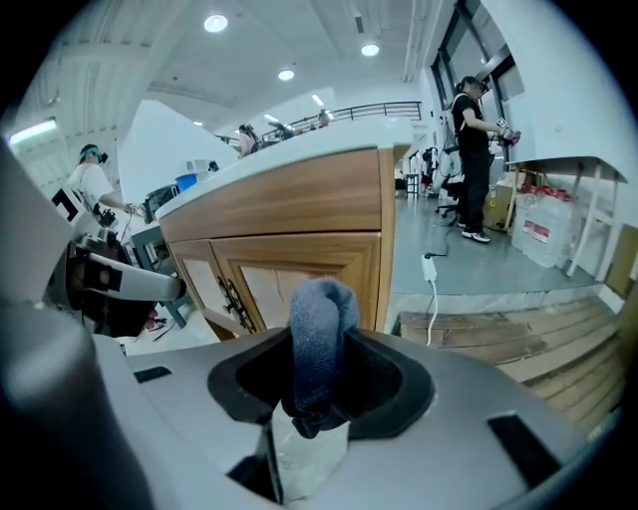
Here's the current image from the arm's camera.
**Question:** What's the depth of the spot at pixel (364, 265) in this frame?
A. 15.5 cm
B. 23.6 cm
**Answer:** A

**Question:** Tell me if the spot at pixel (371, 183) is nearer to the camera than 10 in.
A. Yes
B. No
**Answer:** A

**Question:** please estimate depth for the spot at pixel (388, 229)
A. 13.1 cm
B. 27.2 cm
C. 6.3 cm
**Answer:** A

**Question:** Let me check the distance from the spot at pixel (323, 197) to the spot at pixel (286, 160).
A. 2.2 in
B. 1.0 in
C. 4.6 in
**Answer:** A

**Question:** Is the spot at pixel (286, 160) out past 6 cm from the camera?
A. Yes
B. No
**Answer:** A

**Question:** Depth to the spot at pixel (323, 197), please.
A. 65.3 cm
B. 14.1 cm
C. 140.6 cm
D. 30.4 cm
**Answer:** B

